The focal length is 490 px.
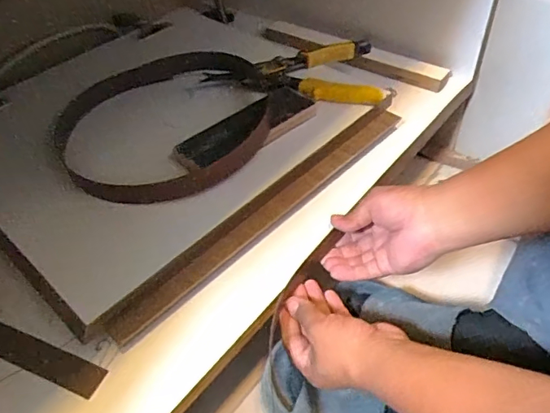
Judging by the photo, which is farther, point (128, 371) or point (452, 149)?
point (452, 149)

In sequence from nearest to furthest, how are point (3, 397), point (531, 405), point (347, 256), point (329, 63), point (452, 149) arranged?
point (531, 405), point (3, 397), point (347, 256), point (329, 63), point (452, 149)

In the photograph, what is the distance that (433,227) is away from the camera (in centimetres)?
43.6

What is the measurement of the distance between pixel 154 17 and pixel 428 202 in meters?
0.61

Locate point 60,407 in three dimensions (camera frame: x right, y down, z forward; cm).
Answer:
(-18.5, 17.3, 41.9)

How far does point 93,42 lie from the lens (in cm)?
82.0

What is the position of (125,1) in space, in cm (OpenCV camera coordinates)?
(-24.1, -33.2, 78.5)

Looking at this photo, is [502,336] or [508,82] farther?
[508,82]

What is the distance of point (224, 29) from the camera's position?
0.84 m

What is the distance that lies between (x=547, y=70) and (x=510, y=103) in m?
0.07

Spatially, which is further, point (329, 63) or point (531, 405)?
point (329, 63)

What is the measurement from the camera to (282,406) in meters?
0.50

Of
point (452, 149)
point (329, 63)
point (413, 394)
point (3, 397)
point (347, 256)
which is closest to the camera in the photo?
point (413, 394)

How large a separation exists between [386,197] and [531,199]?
0.450 feet

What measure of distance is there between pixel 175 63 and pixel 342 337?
445mm

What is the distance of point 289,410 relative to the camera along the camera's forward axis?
1.652 feet

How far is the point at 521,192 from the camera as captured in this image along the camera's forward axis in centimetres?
37.1

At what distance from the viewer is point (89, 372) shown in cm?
43.9

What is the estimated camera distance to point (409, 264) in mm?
466

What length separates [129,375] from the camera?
0.45 metres

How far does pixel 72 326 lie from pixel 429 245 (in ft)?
1.10

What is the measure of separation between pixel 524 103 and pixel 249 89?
417 millimetres

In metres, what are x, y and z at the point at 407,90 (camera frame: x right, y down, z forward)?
(0.199, -0.175, 0.732)
